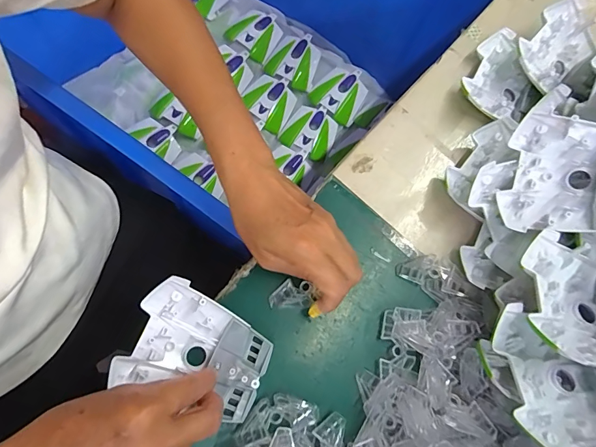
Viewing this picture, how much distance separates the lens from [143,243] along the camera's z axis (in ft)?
1.93

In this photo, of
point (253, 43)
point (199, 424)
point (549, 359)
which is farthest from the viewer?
point (253, 43)

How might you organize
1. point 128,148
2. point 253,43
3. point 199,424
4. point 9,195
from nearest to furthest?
point 199,424 → point 9,195 → point 128,148 → point 253,43

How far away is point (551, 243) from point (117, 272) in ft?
1.76

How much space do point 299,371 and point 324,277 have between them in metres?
0.10

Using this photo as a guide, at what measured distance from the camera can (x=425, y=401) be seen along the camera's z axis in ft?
1.00

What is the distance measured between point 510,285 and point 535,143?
0.404 feet

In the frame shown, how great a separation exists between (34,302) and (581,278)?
0.47 m

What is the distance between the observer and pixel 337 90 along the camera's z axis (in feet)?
2.36

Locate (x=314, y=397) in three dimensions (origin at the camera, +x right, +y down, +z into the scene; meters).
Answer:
(0.014, 0.146, 0.330)

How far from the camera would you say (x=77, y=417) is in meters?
0.24

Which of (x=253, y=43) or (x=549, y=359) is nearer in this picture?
(x=549, y=359)

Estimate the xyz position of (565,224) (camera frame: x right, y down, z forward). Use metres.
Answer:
(0.216, 0.001, 0.318)

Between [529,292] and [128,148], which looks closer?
[529,292]

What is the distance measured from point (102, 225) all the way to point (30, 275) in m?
0.09

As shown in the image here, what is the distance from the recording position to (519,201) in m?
0.34

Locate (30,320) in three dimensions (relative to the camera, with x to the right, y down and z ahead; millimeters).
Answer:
(-247, 90, 365)

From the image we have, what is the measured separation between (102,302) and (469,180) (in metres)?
0.50

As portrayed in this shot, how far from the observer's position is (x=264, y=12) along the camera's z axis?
30.47 inches

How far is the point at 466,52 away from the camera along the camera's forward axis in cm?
43.8

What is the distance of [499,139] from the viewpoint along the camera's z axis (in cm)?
39.3

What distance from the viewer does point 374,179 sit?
39.0 centimetres

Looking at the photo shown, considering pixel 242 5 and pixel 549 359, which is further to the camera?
pixel 242 5
